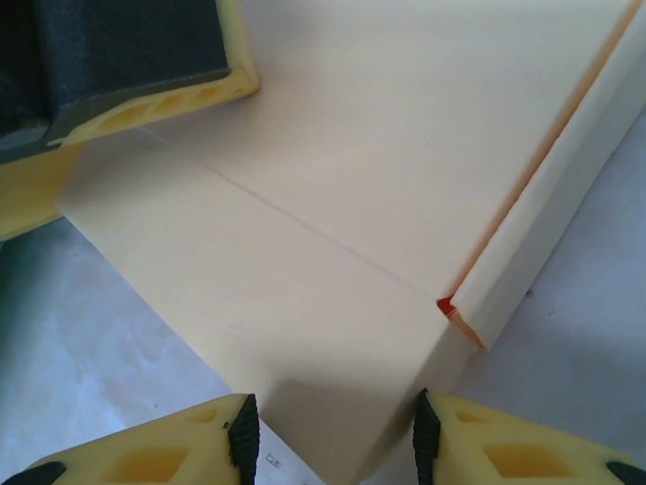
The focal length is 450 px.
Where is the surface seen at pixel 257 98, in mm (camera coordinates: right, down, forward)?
(-18, -40, 124)

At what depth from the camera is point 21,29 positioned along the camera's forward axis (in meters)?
0.08

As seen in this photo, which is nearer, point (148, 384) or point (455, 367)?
point (455, 367)

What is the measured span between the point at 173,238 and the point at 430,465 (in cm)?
8.8

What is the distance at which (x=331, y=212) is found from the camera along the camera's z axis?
10.3 cm

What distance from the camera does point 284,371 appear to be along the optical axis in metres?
0.10

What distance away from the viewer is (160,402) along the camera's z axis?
15.6 centimetres

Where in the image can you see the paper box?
(345, 139)

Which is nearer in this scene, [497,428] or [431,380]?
[497,428]

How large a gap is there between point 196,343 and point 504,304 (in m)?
0.08

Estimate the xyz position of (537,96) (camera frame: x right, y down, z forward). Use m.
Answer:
(0.043, -0.029, 0.089)

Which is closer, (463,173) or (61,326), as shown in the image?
(463,173)

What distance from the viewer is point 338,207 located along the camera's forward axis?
0.337ft

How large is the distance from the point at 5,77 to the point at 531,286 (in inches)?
4.74

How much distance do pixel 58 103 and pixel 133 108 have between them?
1.9cm

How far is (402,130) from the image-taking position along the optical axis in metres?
0.10

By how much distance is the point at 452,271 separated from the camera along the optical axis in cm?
8.8

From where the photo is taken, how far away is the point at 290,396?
98 millimetres
